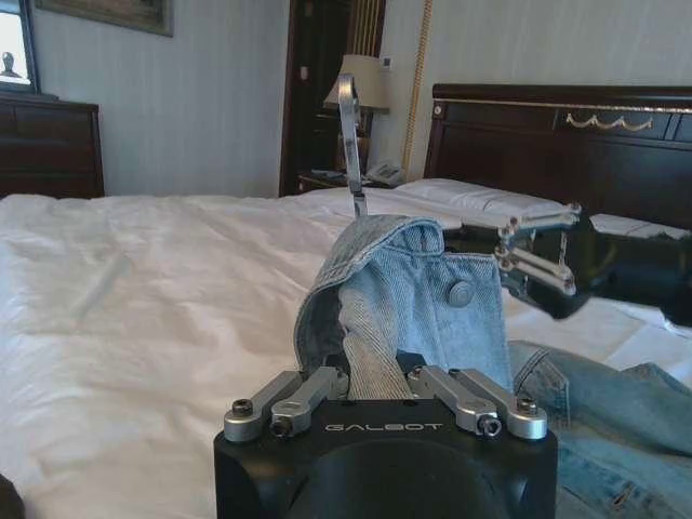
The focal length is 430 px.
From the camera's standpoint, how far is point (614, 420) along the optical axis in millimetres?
490

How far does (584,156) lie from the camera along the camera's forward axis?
1922 millimetres

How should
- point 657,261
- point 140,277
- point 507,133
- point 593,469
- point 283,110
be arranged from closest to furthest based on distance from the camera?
1. point 657,261
2. point 593,469
3. point 140,277
4. point 507,133
5. point 283,110

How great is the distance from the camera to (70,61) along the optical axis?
2.70 m

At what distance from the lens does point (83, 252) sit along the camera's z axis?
0.87m

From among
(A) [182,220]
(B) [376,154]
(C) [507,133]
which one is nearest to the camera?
(A) [182,220]

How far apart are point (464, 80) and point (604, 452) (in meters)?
2.32

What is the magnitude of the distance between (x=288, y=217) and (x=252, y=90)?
251.3 centimetres

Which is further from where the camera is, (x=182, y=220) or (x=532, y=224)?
(x=182, y=220)

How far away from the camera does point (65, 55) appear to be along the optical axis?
2677 millimetres

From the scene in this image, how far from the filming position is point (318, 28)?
3.48 meters

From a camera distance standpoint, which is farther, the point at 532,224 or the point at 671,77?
the point at 671,77

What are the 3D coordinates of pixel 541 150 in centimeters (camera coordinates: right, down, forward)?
(93.9, -55.2, 206.2)

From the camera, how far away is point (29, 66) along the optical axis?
2.56 meters

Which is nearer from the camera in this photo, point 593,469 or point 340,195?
point 593,469

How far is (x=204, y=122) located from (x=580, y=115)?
2650 mm

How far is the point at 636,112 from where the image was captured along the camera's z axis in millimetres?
1749

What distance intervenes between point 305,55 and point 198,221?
9.307ft

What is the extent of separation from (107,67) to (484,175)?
8.391ft

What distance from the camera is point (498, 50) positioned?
219.1 cm

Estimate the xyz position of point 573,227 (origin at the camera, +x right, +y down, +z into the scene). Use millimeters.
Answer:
(165, -27, 311)

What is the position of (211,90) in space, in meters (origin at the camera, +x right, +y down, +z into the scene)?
(-1.065, -1.361, 3.314)

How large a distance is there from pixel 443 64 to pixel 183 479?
8.422 feet
